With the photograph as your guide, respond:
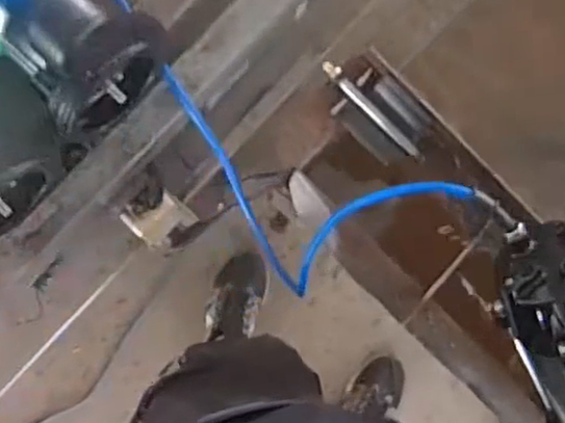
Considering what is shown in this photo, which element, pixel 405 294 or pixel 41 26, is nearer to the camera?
pixel 41 26

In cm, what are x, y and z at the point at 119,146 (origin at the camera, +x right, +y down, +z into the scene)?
(-14.6, -5.9, 65.5)

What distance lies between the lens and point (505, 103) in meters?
1.194

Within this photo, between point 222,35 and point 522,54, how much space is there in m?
0.668

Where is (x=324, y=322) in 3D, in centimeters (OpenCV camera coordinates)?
(9.0, 23.2, 143.0)

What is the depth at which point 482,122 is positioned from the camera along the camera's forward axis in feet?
4.056

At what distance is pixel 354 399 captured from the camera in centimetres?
134.2

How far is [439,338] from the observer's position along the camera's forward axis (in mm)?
657

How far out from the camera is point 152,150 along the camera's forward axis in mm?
676

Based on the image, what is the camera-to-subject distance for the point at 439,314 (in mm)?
654

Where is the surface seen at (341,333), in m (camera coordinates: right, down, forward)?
(0.126, 0.254, 1.428)

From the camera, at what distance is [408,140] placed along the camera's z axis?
64.4cm

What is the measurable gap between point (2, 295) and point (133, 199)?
0.766 metres

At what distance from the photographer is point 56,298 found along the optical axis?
1.386m

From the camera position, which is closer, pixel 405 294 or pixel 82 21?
pixel 82 21

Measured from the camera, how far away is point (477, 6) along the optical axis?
1.148 m

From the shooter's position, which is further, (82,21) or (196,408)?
(196,408)

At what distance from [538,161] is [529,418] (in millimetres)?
651

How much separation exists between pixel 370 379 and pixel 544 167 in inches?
20.74

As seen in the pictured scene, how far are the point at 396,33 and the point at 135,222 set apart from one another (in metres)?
0.337

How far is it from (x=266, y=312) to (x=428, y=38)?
2.807ft
